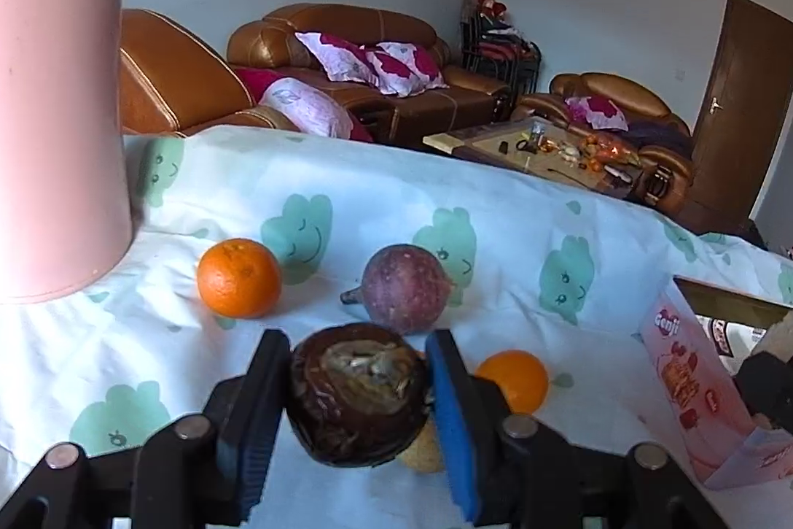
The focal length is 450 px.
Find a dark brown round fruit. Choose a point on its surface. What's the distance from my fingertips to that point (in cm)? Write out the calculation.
Where the fingertips would meet: at (354, 346), depth ≈ 13.1 cm
Dark brown round fruit: at (358, 384), depth ≈ 9.8 cm
Ahead = object depth - fingertip depth = 9.8 - 13.1 = -3.3 cm
Right of the fingertips ≈ 0.1 cm
Down from the fingertips ≈ 0.1 cm
Total distance = √(ahead² + right² + down²) = √((-3.3)² + 0.1² + 0.1²) = 3.3 cm
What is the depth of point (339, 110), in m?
1.363
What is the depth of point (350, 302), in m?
0.259
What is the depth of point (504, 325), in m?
0.261
